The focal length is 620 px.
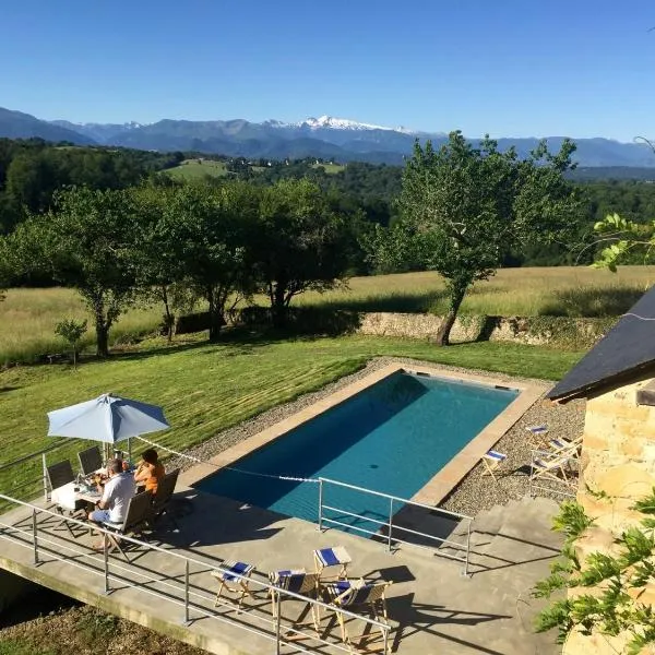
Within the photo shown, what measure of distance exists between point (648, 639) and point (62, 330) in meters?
25.6

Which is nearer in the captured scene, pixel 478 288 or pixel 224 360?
pixel 224 360

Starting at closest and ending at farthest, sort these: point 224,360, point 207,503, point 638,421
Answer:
1. point 638,421
2. point 207,503
3. point 224,360

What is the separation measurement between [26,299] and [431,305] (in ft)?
87.5

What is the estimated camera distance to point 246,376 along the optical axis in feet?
70.2

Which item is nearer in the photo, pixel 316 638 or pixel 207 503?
pixel 316 638

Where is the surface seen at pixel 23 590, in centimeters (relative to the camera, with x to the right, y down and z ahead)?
(-498, 430, 1022)

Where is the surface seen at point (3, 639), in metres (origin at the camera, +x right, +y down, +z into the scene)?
(-4.87, 4.69, 9.39)

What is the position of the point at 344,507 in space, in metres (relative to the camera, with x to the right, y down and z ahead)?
(0.35, 3.67, 12.76)

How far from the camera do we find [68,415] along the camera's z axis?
35.8 ft

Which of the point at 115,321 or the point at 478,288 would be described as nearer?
the point at 115,321

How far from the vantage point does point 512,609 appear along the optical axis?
841 cm

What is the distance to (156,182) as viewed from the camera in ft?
131

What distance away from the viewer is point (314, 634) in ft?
25.6

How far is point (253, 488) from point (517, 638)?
665 cm

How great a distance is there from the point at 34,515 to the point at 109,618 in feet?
6.45

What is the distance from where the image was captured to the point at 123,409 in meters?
10.9

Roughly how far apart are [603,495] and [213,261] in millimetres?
25807

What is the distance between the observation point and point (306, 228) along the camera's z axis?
32812 millimetres

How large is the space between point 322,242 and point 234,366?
36.8 ft

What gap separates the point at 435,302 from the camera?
3419 cm

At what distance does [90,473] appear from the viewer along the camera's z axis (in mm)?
11609

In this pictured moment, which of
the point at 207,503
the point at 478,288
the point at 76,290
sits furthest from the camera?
the point at 478,288
